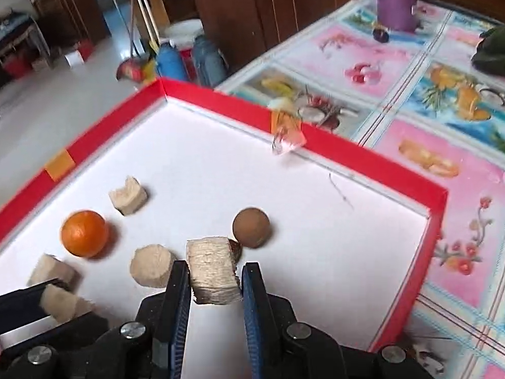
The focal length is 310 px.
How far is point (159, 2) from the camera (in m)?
1.753
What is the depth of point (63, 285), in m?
0.154
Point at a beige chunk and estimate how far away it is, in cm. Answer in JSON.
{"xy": [130, 197], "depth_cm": 21.0}
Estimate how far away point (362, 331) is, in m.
0.139
